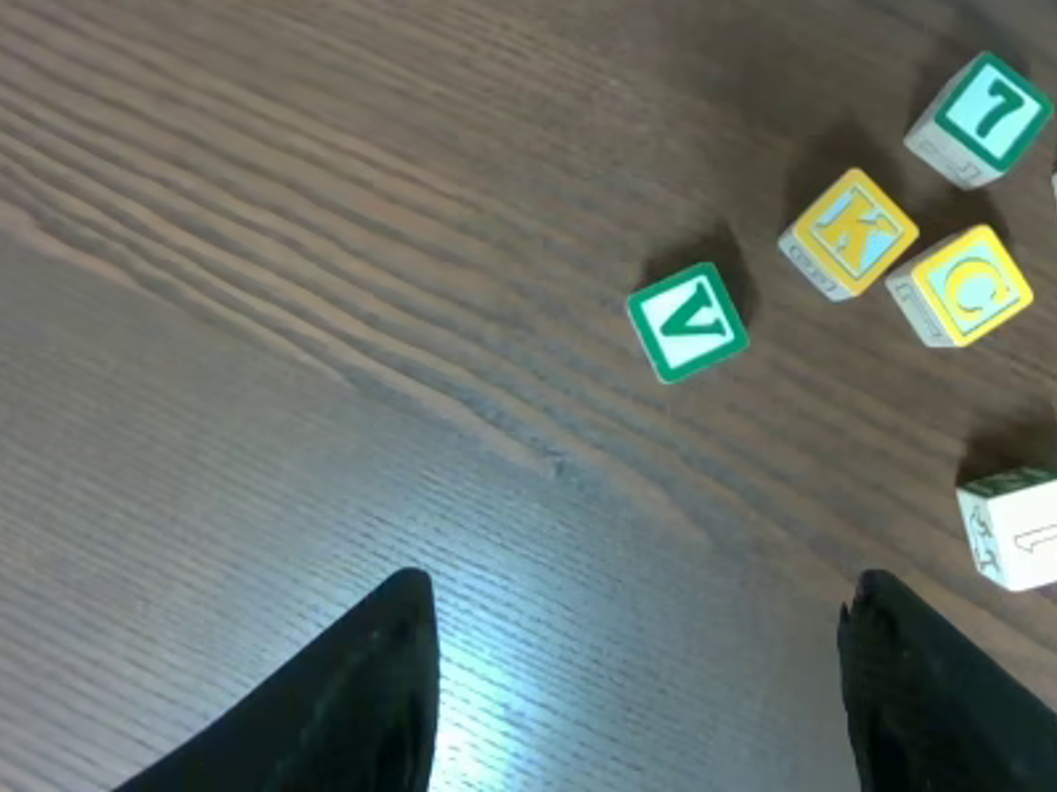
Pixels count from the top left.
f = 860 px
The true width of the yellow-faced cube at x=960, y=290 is 38 mm.
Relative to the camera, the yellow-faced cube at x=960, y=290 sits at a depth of 270 mm.
